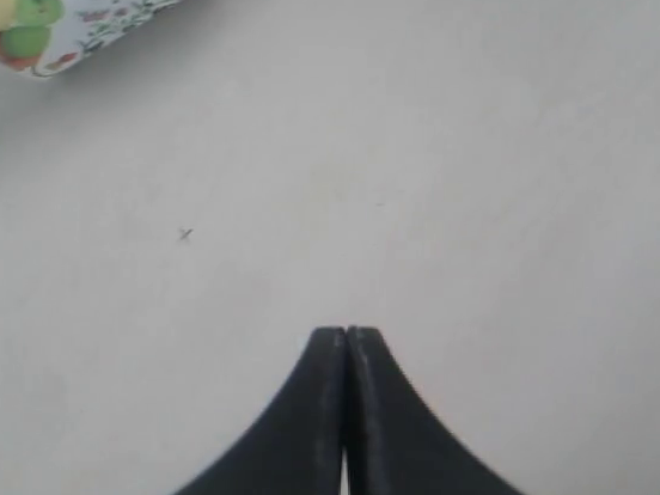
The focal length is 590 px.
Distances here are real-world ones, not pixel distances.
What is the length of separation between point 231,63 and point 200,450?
0.204 m

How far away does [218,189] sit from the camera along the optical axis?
0.313 metres

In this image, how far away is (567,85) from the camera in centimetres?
28.4

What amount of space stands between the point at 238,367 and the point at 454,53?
197mm

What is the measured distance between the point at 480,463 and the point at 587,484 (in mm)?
256

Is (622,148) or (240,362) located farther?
(240,362)

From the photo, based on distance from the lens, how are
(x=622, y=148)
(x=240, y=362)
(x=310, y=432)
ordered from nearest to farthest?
(x=310, y=432), (x=622, y=148), (x=240, y=362)

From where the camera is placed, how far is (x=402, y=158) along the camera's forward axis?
29.8 cm

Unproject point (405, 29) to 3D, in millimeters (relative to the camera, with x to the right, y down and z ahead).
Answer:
(39, -111, 295)

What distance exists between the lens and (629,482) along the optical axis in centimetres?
28.7

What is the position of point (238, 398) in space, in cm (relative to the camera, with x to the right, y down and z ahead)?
(-4.8, 7.9, 31.5)

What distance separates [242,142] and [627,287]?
0.206 meters

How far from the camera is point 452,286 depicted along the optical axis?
0.973 ft

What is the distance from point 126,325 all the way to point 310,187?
12.4 cm

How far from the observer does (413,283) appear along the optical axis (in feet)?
0.982

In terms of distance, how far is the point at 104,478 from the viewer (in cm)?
32.7

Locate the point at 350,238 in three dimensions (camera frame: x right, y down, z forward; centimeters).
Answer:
(1.1, -0.5, 30.3)

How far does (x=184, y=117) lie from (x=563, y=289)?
0.214 metres

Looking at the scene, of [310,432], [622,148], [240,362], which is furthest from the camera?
[240,362]

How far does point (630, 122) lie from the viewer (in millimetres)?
281

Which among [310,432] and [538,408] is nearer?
[310,432]

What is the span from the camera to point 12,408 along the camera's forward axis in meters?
0.334
